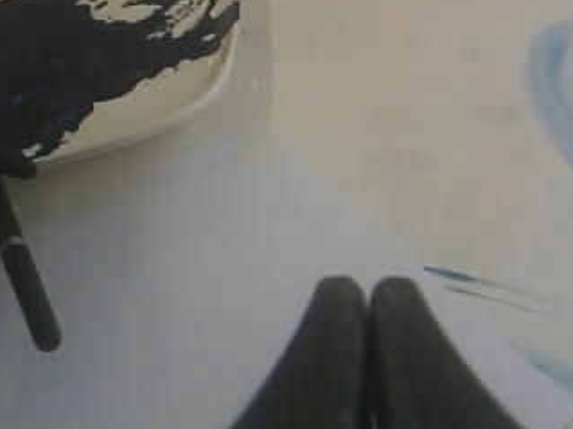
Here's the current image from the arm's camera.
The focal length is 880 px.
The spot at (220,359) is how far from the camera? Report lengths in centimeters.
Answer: Approximately 31.4 centimeters
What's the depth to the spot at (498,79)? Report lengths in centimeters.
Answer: Approximately 41.8 centimeters
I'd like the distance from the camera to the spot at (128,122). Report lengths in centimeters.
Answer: Approximately 41.4 centimeters
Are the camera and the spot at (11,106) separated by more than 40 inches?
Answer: No
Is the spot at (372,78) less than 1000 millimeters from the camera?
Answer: Yes
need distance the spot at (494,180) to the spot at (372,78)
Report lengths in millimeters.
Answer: Approximately 95 millimeters
